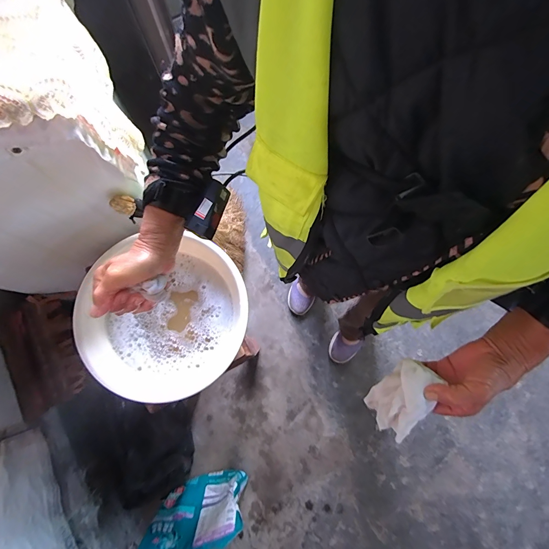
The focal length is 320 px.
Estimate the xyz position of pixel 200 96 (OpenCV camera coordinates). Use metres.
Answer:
(-0.078, -0.188, 0.334)

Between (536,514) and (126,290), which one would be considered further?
(536,514)

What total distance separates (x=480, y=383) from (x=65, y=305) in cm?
106.4

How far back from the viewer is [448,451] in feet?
3.810

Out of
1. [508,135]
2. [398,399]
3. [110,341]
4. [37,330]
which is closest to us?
[508,135]

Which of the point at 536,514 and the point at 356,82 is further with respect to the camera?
the point at 536,514

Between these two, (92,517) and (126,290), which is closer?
(126,290)

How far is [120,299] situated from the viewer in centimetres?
37.4

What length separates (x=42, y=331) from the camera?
2.841 feet

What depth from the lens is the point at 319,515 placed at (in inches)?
43.40

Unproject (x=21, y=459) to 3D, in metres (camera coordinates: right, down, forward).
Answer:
(-0.603, 0.442, 0.753)

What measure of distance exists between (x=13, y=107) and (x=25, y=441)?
79.5 cm

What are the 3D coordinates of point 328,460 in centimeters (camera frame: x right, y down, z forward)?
(19.4, 67.4, 114.1)

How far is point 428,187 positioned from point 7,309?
3.673 ft

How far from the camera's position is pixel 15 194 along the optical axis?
0.511 m

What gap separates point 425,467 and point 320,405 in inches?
17.00

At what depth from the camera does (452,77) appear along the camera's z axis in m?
0.143

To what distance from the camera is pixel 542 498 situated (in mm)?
1152

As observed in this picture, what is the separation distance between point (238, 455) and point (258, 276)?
660 mm

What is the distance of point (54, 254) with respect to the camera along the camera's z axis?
0.754 metres

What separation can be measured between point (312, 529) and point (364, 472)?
0.857 ft

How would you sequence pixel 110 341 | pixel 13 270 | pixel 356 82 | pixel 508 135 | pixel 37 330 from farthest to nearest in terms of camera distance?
pixel 37 330
pixel 13 270
pixel 110 341
pixel 356 82
pixel 508 135

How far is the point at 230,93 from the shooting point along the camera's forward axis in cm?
30.9
